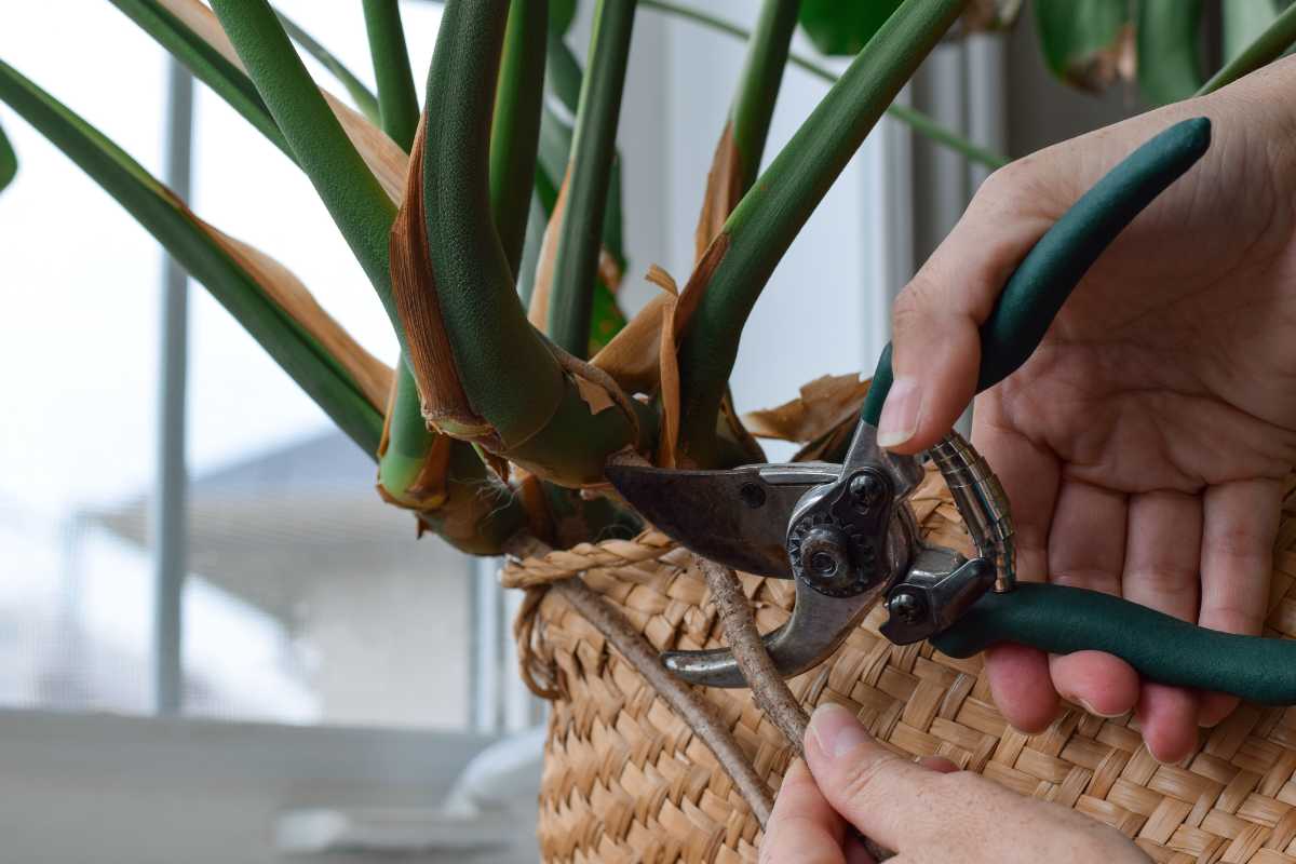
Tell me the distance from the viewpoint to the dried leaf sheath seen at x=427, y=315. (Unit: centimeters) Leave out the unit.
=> 49
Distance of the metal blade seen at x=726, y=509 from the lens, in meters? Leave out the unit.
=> 0.53
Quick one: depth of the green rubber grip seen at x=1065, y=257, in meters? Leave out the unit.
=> 0.47
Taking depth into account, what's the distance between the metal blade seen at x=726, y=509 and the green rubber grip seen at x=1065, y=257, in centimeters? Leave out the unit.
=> 12
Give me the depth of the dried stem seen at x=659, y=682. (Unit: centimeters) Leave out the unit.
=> 56
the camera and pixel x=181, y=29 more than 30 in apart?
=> No.
